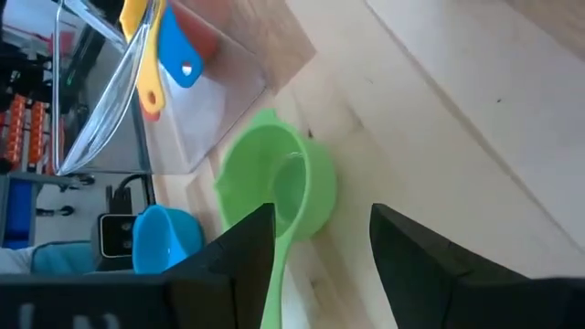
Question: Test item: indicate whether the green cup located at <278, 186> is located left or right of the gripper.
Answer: Left.

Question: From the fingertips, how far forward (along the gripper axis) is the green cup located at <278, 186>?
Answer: 3.7 inches.

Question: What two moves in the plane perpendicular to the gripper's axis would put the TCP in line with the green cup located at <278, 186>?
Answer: 0.9 inches to the left, 1.2 inches down.

